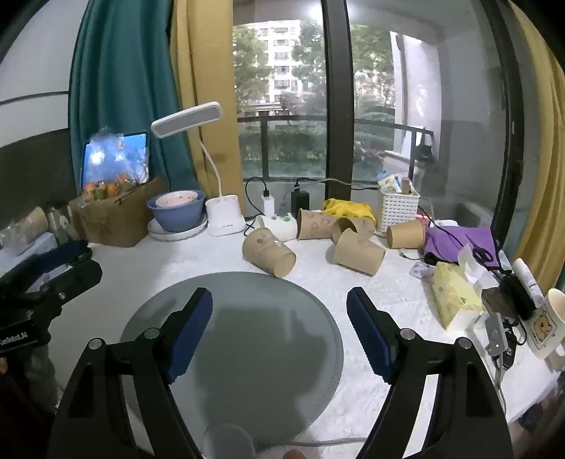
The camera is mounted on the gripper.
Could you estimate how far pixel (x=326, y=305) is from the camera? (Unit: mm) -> 318 millimetres from the camera.
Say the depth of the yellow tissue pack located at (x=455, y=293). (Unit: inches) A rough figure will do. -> Somewhere near 9 inches.
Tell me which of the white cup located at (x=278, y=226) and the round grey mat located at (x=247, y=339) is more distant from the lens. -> The white cup lies farther out.
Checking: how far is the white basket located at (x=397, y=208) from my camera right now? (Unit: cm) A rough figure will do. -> Close to 46 centimetres.
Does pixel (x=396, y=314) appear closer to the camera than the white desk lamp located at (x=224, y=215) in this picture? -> yes
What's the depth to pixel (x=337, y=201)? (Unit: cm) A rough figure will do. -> 55 centimetres or so.
